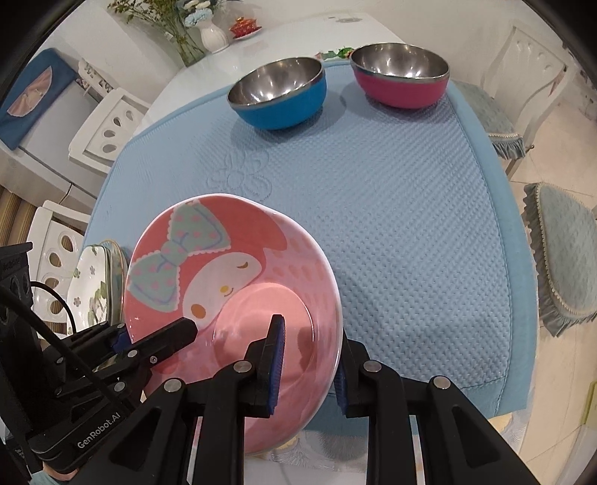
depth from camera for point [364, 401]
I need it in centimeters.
6.4 centimeters, roughly.

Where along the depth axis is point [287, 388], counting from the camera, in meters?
Its depth is about 0.131 meters.

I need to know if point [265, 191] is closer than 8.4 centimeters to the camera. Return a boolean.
false

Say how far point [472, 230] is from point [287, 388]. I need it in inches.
About 7.2 inches, straight-line.

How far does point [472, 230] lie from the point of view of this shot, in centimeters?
Around 14.8 centimeters.

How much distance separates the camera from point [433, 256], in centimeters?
It's about 15.2 centimeters away.

